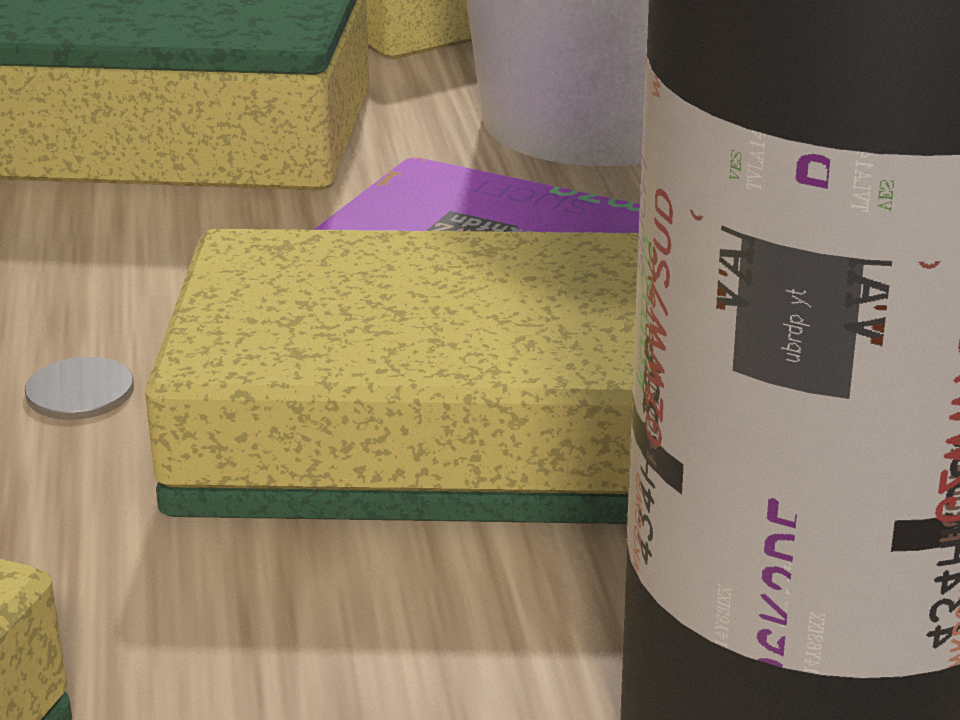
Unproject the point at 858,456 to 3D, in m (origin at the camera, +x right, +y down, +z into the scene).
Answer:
(0.046, 0.012, 0.234)

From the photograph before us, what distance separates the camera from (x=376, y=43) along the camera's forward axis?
0.550 metres

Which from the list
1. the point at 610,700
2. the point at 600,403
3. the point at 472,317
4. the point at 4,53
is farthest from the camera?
the point at 4,53

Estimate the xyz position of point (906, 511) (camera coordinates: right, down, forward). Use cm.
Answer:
(5.3, 1.9, 23.8)

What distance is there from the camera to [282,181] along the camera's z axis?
18.57 inches

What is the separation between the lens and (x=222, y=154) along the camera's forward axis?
46.9 centimetres

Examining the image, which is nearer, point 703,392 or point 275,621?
point 703,392

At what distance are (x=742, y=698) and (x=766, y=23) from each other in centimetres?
9.6

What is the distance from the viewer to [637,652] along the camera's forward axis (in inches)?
10.90

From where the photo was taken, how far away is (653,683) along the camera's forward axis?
27.3 cm

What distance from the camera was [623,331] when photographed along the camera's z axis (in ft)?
1.165

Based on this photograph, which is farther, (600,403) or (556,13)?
(556,13)

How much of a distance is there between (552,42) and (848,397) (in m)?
0.252

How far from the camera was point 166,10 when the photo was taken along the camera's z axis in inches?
18.87

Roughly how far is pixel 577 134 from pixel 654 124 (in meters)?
0.245

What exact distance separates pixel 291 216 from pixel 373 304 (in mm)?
103

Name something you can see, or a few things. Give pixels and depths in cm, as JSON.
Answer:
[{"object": "coin", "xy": [79, 388], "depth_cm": 38.9}]

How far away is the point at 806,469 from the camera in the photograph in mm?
237
